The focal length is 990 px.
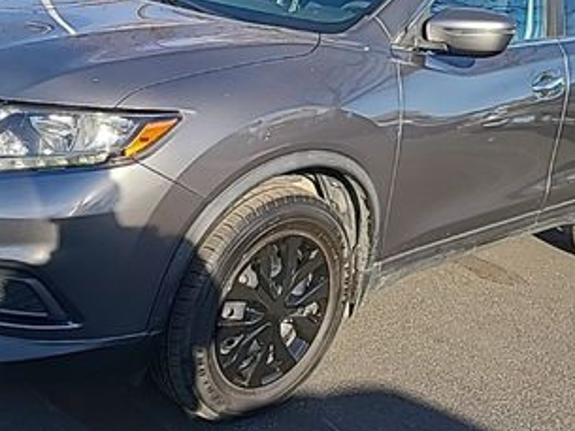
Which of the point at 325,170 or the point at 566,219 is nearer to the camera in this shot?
the point at 325,170

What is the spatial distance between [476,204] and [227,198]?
147 centimetres

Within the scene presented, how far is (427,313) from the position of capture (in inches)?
180

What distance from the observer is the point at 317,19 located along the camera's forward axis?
3643 millimetres

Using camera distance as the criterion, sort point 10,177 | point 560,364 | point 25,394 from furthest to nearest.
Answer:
point 560,364
point 25,394
point 10,177

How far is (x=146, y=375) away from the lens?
11.0ft

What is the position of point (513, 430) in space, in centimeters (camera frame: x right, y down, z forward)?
(82, 78, 364)

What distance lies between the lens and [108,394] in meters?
3.44

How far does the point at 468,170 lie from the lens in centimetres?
398

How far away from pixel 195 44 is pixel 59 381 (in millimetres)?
1129

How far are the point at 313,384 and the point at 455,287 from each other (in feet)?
4.70

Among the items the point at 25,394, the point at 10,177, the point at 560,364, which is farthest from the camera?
the point at 560,364

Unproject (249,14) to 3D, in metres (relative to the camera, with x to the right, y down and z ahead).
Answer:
(-0.14, -0.76, 3.67)

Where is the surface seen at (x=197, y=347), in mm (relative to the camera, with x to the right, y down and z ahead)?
(-285, 413, 3137)

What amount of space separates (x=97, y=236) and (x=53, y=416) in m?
0.81

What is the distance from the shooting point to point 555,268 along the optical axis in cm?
545

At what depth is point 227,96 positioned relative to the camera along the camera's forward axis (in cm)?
300

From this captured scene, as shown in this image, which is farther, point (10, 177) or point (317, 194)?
point (317, 194)

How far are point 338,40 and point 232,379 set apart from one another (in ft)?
4.02

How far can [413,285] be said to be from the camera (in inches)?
192

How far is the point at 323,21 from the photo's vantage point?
3624 millimetres

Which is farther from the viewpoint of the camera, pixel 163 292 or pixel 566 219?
pixel 566 219

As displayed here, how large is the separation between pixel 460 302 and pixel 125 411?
1.98 m
